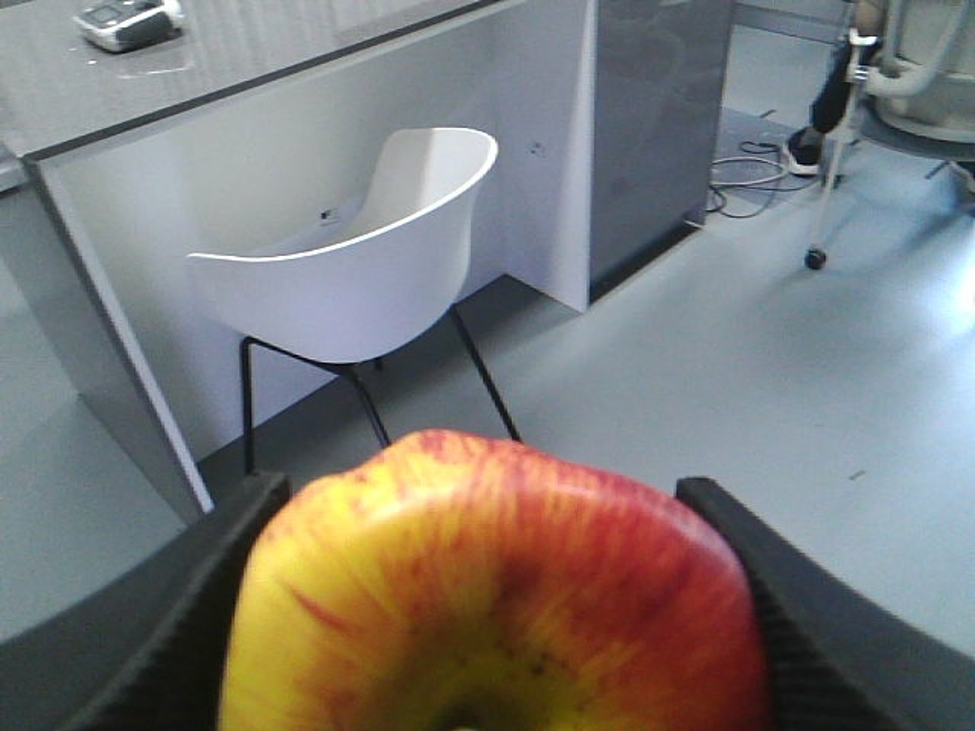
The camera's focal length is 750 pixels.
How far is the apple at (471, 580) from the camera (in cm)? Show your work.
True size ≈ 5.9 cm
Edge pixels: (244, 580), (745, 580)
Size in pixels = 745 − 244 = 501 px
Distance from the camera = focal length × true size ÷ size in pixels = 750 × 5.9 ÷ 501 = 8.8 cm
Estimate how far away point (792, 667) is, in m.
0.080
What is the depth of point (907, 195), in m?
2.538
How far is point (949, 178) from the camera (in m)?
2.589
